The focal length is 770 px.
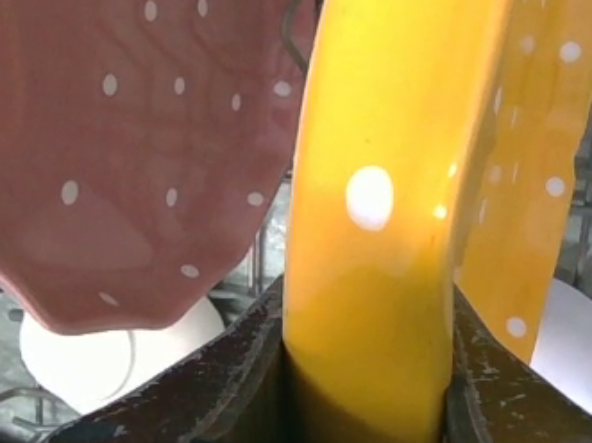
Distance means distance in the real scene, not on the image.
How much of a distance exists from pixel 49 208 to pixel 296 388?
0.433 feet

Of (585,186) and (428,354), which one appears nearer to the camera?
(428,354)

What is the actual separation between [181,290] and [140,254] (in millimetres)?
20

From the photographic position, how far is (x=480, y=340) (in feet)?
0.34

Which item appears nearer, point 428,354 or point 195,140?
point 428,354

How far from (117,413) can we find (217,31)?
218mm

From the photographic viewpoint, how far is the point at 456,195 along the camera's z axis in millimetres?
92

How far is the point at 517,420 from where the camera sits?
0.08 m

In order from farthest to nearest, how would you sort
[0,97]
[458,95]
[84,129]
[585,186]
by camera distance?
[585,186] → [84,129] → [0,97] → [458,95]

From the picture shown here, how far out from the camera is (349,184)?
9.4 cm

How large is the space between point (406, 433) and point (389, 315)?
18mm

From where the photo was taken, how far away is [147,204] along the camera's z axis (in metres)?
0.26

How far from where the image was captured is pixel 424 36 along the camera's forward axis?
0.300ft

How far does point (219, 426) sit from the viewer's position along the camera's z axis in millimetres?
79

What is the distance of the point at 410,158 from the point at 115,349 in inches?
10.51

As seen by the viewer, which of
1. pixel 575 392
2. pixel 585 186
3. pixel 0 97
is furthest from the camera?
pixel 585 186

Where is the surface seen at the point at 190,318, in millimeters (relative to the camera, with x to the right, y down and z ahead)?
(-44, 42, 344)

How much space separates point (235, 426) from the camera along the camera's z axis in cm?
8.0

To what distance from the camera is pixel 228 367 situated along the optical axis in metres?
0.10

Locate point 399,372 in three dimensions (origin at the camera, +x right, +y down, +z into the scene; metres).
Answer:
(0.014, 0.020, 0.102)

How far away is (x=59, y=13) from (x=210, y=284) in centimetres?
10.5

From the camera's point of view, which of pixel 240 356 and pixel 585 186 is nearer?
pixel 240 356

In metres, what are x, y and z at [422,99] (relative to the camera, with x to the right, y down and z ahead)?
(0.015, -0.015, 0.091)
